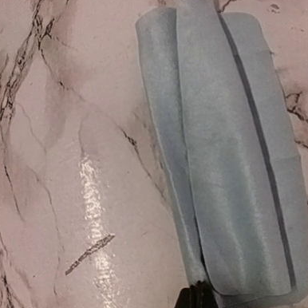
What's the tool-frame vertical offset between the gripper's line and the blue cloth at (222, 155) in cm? 4.5 centimeters up
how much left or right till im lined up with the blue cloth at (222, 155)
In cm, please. 1.0 centimeters to the right
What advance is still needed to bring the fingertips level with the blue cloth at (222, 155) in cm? 3.0 centimeters
